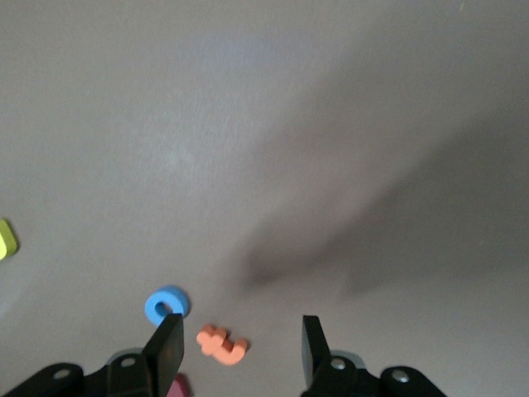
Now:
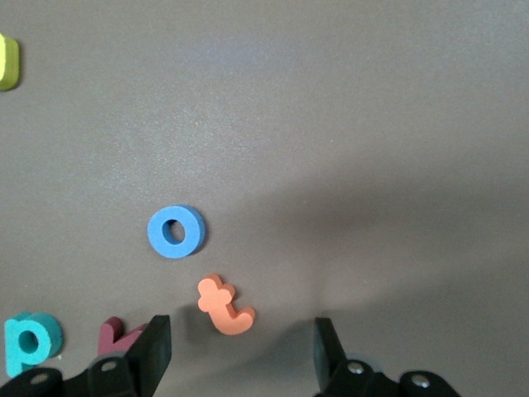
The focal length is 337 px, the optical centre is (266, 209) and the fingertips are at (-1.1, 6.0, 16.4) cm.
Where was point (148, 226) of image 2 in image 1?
[146, 312]
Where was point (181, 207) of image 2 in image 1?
[165, 291]
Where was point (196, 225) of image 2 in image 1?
[178, 301]
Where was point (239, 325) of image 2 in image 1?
[236, 356]
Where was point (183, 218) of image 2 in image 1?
[168, 299]
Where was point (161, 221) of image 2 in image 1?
[153, 305]
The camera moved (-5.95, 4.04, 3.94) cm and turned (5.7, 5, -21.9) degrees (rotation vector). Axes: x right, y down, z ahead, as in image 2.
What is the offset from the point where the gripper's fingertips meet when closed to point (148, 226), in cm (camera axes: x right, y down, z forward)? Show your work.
In image 1: (146, 312)
Lens distortion: small
Corrected for the turn = (146, 312) rotated by (-5.7, -5, 21.9) degrees = (69, 292)
Parallax in x = 69 − 148 = -79 px
Pixels from centre = 69 − 266 = -197 px
Depth = (focal length × move right − pixels from centre × move ahead) / parallax = (337 × (-5.95) − (-197) × 3.94) / (-79) = (-2005.15 − (-776.18)) / (-79) = -1228.97 / (-79) = 15.6 cm
Right of the camera = (x − centre x) × depth / focal length = (148 − 266) × 15.6 / 337 = -5.5 cm
Down from the camera = (y − centre y) × depth / focal length = (226 − 209) × 15.6 / 337 = 0.8 cm
Offset = (right, down, depth) − fingertips = (-5.5, 0.8, 15.6) − (-1.1, 6.0, 16.4) = (-4.4, -5.2, -0.8) cm
If I closed now, would that point be between the fingertips? no
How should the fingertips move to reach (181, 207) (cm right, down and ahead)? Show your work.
In image 1: (165, 291)
Lens distortion: small
Corrected for the turn = (165, 291) rotated by (-5.7, -5, 21.9) degrees = (98, 278)
Parallax in x = 98 − 181 = -83 px
Pixels from centre = 98 − 266 = -168 px
Depth = (focal length × move right − pixels from centre × move ahead) / parallax = (337 × (-5.95) − (-168) × 3.94) / (-83) = (-2005.15 − (-661.92)) / (-83) = -1343.23 / (-83) = 16.2 cm
Right of the camera = (x − centre x) × depth / focal length = (181 − 266) × 16.2 / 337 = -4.1 cm
Down from the camera = (y − centre y) × depth / focal length = (207 − 209) × 16.2 / 337 = -0.1 cm
Offset = (right, down, depth) − fingertips = (-4.1, -0.1, 16.2) − (-1.1, 6.0, 16.4) = (-3.0, -6.1, -0.2) cm
If I closed now, would that point be between the fingertips? no
